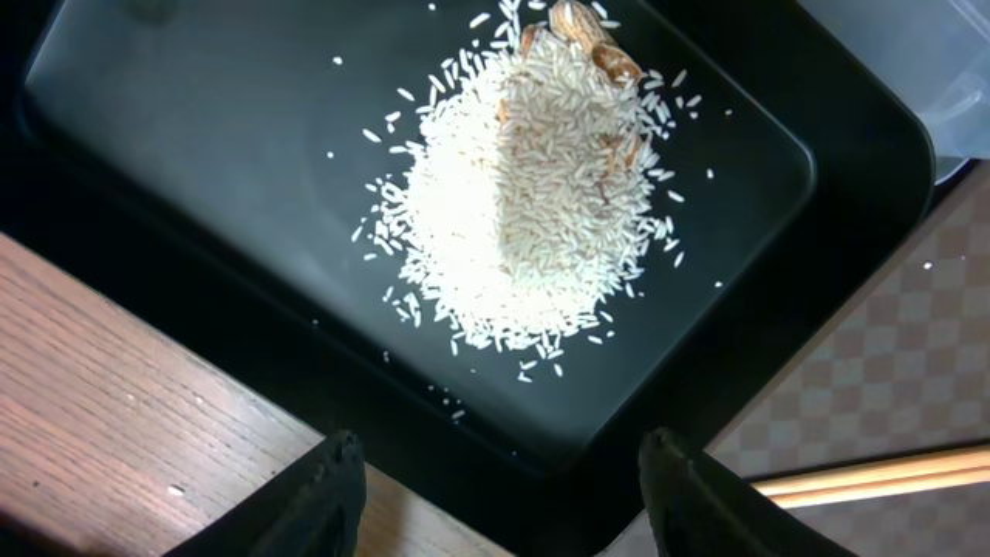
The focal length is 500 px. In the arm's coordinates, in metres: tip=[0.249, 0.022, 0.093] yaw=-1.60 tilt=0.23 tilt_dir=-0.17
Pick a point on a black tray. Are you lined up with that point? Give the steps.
Black tray: pixel (191, 102)
Going straight down, the gripper lands at: (487, 307)
Offset right in the image: about -0.106 m
Offset up in the image: about 0.074 m
Image right, in the arm's axes = (cos(yaw), sin(yaw)) = (cos(-1.60), sin(-1.60)) = (-0.029, -1.000)
Image up, in the arm's axes = (-sin(yaw), cos(yaw)) = (1.000, -0.029)
Move = offset right * image right + offset up * image up = -0.106 * (-0.029, -1.000) + 0.074 * (1.000, -0.029) = (0.077, 0.104) m
New position = tip + move = (0.249, 0.022) + (0.077, 0.104) = (0.326, 0.126) m
Distance to move = sqrt(0.077^2 + 0.104^2) = 0.129 m
Lined up (within 0.02 m)? 0.129 >= 0.02, so no
